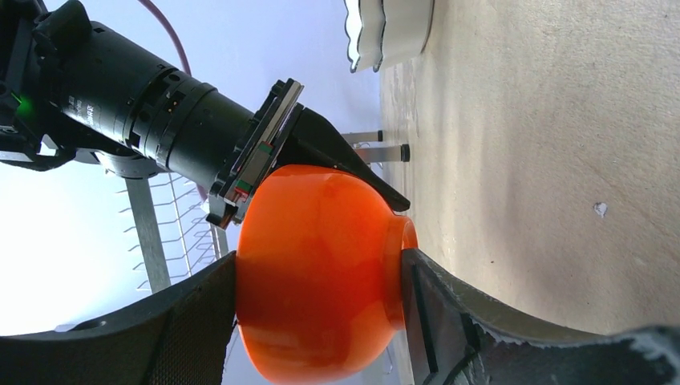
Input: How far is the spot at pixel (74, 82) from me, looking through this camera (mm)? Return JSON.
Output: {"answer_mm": 176}
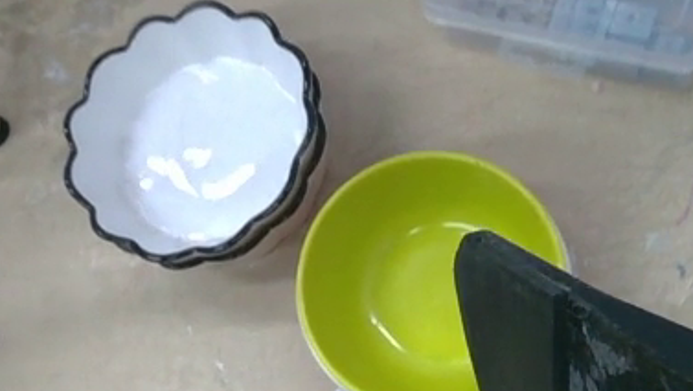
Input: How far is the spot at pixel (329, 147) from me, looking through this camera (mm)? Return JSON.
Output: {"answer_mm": 451}
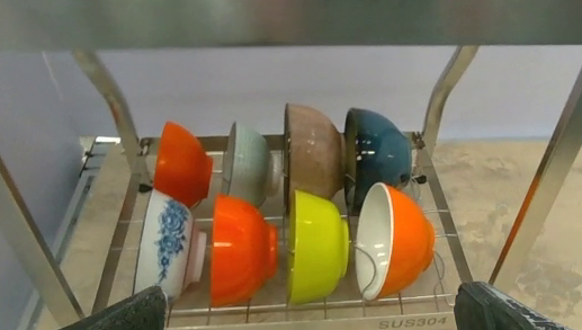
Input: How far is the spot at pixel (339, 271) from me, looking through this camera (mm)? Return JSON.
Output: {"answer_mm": 439}
